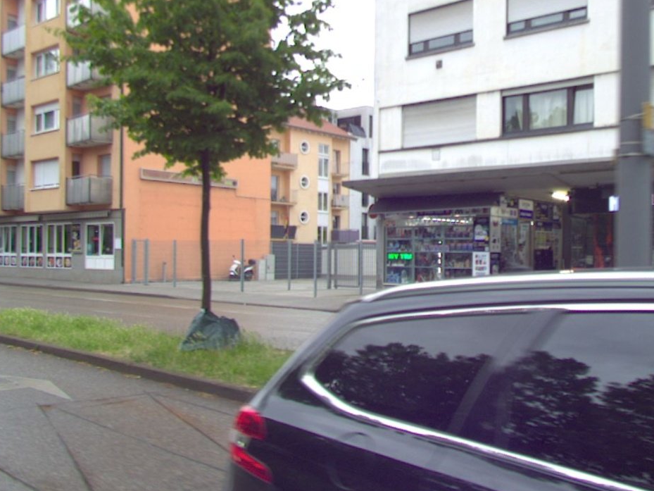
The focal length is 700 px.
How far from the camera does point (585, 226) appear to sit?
2057 cm

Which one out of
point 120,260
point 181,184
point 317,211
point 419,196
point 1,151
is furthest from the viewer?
point 317,211

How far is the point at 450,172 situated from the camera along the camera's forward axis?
71.6 ft

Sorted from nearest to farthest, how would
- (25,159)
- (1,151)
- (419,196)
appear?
(419,196) < (25,159) < (1,151)

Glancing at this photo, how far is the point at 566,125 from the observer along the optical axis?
19.1m

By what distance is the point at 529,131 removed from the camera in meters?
20.0

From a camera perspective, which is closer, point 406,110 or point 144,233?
point 406,110

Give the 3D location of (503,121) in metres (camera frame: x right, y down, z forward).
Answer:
(5.33, -3.63, 20.67)

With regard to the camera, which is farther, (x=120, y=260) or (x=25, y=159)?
(x=25, y=159)

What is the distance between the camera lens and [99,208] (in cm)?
3698

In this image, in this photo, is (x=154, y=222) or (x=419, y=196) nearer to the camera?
(x=419, y=196)

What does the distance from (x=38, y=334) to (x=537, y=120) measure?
1437 cm

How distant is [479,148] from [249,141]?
12.4m

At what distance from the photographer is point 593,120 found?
1844 cm

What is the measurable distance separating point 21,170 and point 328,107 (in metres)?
38.1

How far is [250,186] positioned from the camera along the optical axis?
41.3m

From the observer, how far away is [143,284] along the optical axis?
34.5 metres

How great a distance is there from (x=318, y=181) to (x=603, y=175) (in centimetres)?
4180

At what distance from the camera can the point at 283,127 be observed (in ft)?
33.5

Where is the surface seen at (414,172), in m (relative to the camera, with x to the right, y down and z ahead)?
(2.89, -2.30, 22.77)

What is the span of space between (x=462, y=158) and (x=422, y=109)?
2.40 metres

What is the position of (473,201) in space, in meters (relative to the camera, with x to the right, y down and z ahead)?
(4.37, -1.27, 20.48)

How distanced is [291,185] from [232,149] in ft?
151
